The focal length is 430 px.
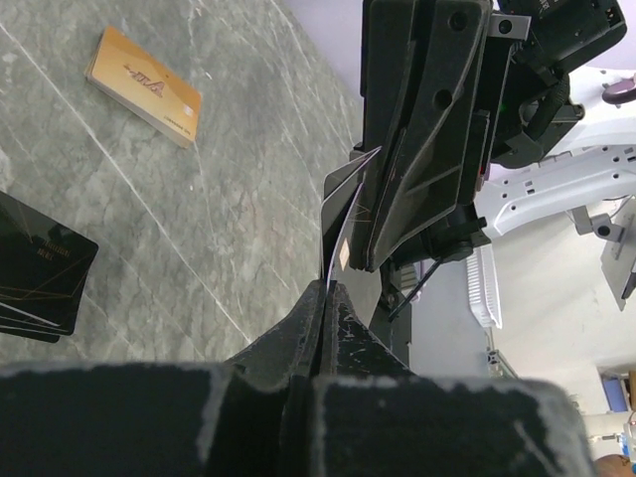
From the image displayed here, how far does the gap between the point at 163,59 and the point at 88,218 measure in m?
0.170

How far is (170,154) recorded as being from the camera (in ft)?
1.135

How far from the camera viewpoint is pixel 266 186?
0.437 meters

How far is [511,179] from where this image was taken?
0.499 m

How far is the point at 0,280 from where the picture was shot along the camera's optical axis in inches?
8.75

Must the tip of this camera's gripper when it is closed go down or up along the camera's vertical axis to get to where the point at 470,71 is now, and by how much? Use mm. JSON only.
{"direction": "up", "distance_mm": 95}

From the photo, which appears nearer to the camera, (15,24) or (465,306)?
(15,24)

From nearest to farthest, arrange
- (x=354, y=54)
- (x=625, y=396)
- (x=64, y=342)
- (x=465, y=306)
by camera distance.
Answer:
(x=64, y=342) < (x=354, y=54) < (x=465, y=306) < (x=625, y=396)

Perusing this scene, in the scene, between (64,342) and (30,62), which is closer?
(64,342)

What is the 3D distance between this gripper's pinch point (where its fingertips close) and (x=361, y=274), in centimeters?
4.2

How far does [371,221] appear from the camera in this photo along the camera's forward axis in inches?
7.28

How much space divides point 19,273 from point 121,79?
0.528 feet

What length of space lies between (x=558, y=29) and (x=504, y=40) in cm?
7.1

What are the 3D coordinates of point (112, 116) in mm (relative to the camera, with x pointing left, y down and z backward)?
(145, -86, -313)

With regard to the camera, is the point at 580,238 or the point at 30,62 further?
the point at 580,238

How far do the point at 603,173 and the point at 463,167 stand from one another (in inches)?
12.75

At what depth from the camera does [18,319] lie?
0.225m

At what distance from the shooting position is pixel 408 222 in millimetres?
209

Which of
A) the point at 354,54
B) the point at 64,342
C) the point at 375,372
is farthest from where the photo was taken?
the point at 354,54

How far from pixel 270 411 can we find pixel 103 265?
26.1 centimetres

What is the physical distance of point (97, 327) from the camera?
0.259 metres

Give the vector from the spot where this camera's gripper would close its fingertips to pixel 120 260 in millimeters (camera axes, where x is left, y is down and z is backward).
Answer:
(130, -4, -134)

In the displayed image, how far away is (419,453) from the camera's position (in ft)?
0.097

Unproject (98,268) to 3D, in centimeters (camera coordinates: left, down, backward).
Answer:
(13.4, 1.9, -27.1)

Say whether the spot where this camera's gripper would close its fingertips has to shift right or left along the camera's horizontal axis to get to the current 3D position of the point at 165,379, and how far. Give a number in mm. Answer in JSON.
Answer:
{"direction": "left", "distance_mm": 16}

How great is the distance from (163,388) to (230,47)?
48.4 centimetres

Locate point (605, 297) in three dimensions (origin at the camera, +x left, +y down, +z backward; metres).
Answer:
(-1.106, 0.228, -1.565)
